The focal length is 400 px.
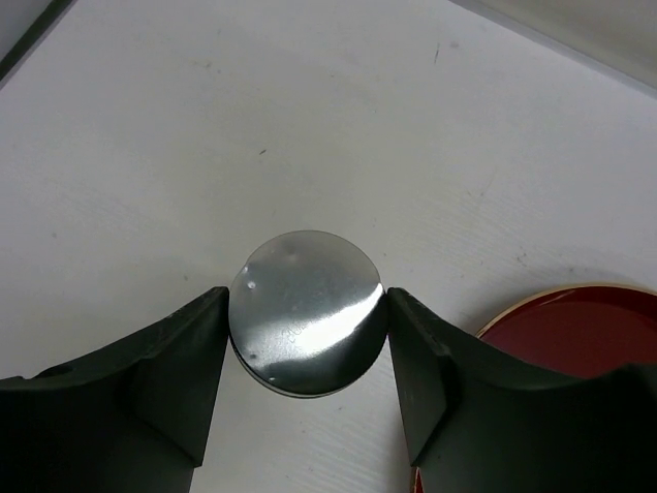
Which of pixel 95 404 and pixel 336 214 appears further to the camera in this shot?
pixel 336 214

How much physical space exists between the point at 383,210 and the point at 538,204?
13.2 cm

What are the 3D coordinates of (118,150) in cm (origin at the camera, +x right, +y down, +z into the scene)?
(-16.0, -7.3, 30.3)

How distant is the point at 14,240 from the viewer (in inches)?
10.89

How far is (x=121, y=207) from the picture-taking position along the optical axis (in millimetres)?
292

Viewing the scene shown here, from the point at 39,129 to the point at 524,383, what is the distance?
36.3 cm

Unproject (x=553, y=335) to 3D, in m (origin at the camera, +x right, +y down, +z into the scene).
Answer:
(0.169, 0.067, 0.303)

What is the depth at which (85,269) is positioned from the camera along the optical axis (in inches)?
10.90

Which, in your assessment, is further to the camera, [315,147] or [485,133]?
[485,133]

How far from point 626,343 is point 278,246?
1.006 feet

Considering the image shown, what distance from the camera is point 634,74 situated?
15.13 inches

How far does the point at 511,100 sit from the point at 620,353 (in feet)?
0.738

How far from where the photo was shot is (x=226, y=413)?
263mm

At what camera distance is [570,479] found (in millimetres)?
46

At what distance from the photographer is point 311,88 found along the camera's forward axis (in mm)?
337

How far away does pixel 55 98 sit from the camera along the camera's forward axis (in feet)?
1.013

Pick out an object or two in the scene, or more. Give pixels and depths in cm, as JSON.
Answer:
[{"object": "silver-capped bottle", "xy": [306, 299], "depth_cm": 13.5}, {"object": "red lacquer plate", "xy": [576, 330], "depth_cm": 30.6}]

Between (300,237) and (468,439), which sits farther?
(300,237)
